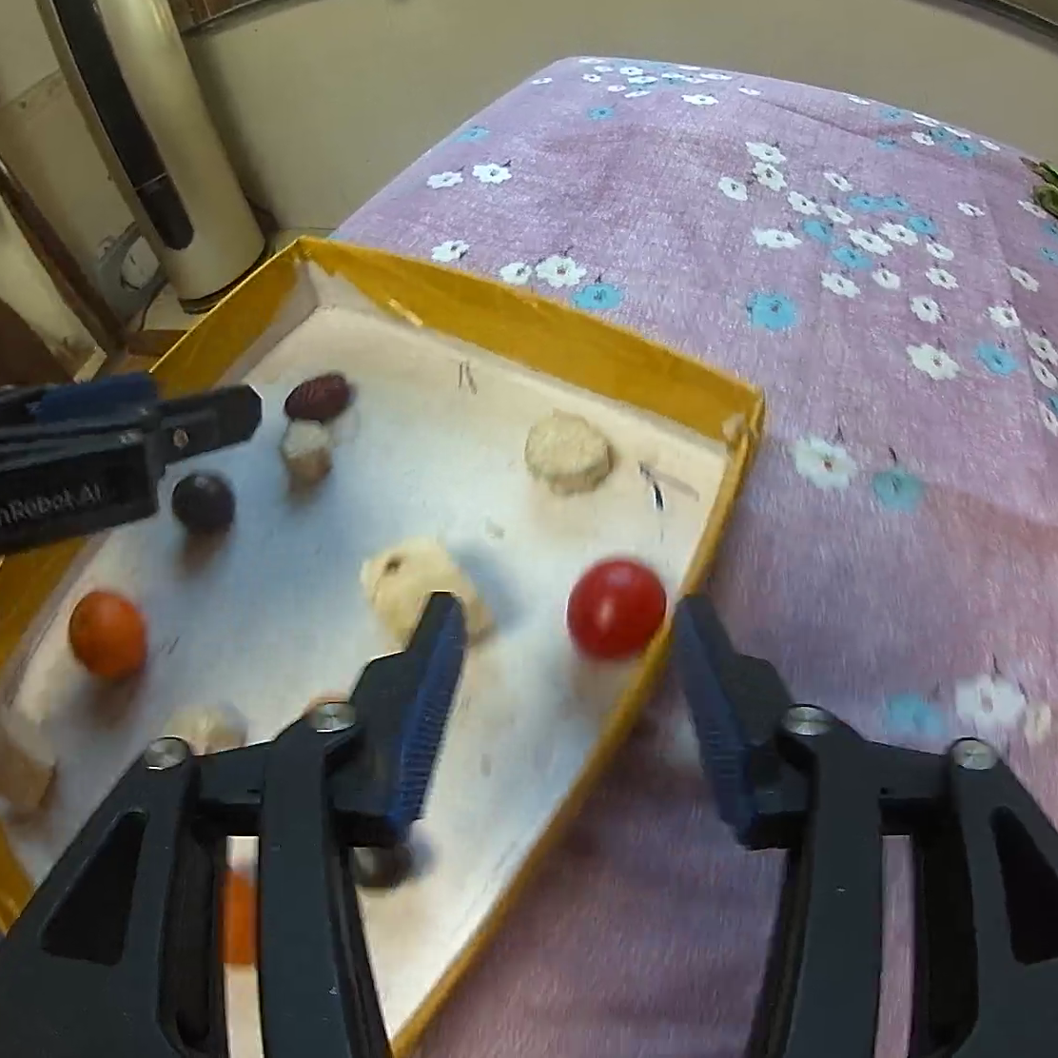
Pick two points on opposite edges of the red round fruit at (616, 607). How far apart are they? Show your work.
True size ~ 2.9 cm
Edge pixels: (616, 558), (616, 658)
Size in pixels = 658 - 558 = 100 px
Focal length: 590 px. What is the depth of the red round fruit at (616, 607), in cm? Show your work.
Distance = focal length * true size / size in pixels = 590 * 2.9 / 100 = 17.1 cm
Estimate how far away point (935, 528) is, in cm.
18.4
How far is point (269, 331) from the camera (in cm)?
25.5
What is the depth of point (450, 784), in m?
0.15
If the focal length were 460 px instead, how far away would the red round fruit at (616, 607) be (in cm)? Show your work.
Distance = focal length * true size / size in pixels = 460 * 2.9 / 100 = 13.3 cm
